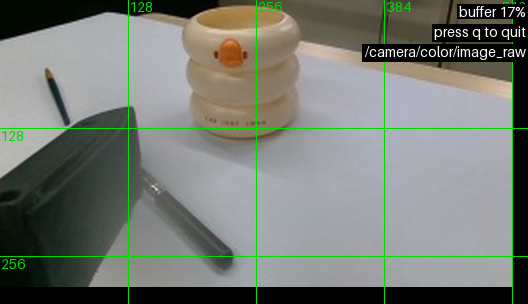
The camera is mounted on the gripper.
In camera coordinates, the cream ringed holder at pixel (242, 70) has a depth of 308 millimetres.
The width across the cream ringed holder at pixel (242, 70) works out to 97 millimetres.
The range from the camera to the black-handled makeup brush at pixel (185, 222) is 243 millimetres.
